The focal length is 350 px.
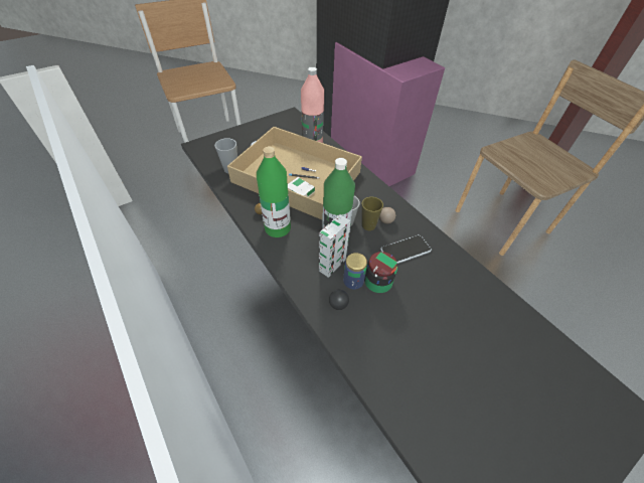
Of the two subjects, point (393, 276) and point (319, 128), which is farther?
point (319, 128)

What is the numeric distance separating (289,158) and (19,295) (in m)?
1.56

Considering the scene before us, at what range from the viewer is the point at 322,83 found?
7.755ft

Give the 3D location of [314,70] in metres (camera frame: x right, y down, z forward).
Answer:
(-0.027, -0.610, 1.244)

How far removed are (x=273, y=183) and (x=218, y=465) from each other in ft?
2.22

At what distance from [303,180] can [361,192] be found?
22.1cm

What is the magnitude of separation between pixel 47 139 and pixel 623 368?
2936mm

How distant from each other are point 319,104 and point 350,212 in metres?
0.53

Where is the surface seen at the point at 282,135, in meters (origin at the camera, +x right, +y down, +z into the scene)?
(-0.164, -0.438, 1.436)

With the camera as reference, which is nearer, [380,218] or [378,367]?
[378,367]

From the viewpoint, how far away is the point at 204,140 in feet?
4.88

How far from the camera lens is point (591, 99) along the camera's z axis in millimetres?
1663

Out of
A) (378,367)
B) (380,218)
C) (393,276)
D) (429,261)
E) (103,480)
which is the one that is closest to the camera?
(378,367)

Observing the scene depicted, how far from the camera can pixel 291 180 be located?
4.352ft

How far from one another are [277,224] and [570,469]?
933mm

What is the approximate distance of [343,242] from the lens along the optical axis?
99.9cm

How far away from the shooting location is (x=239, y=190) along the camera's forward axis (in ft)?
4.23

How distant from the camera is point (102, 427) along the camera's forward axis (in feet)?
4.55

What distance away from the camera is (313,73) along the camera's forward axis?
1251 mm

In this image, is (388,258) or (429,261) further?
(429,261)

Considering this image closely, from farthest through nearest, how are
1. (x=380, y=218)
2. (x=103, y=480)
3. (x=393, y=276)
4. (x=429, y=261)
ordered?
(x=103, y=480), (x=380, y=218), (x=429, y=261), (x=393, y=276)

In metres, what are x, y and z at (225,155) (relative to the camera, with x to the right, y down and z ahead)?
(-0.352, -0.315, 1.274)

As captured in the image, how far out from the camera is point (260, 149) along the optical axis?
1401mm
